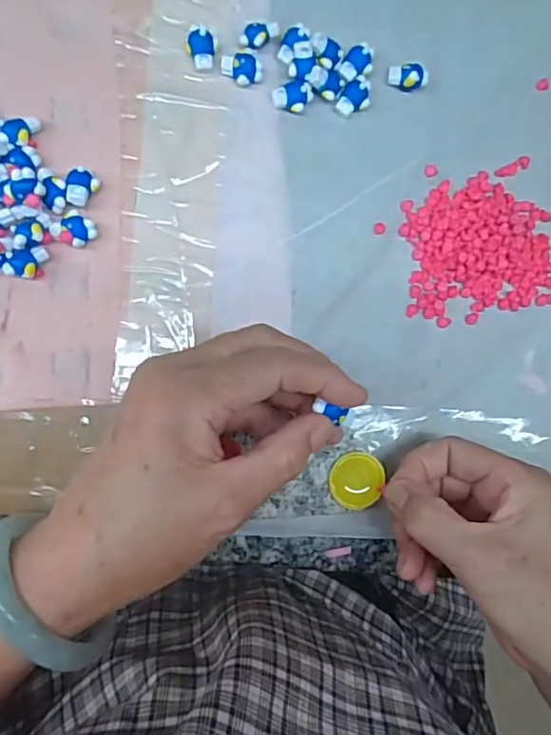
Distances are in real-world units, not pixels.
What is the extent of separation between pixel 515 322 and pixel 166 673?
0.259 metres

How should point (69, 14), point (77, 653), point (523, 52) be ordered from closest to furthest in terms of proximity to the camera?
point (77, 653)
point (69, 14)
point (523, 52)

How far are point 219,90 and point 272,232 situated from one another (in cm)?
8.1

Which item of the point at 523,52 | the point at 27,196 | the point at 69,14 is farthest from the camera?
the point at 523,52

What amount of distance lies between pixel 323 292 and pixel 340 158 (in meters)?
0.075

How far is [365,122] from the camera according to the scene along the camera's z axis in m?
0.300

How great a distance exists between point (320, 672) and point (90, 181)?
25.5 cm

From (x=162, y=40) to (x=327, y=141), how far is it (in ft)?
0.335

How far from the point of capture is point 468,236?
30.2 centimetres

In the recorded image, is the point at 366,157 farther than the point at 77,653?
Yes

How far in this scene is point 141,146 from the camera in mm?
283

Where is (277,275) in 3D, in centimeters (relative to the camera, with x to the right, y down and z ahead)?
(0.1, -5.0, 29.1)

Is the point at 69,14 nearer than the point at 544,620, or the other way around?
the point at 544,620

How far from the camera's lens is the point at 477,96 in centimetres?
31.4

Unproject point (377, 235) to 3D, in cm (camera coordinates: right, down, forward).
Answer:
(5.7, -7.4, 30.0)

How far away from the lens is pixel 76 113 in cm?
28.0

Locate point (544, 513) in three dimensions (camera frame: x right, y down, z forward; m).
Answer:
(0.120, 0.065, 0.240)

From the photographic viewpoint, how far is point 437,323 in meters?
0.305

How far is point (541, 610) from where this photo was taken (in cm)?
22.2

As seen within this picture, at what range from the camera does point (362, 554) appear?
0.998 feet

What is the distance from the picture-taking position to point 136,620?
0.947ft

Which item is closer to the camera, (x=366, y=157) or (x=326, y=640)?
(x=326, y=640)

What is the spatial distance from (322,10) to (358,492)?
26.4 cm
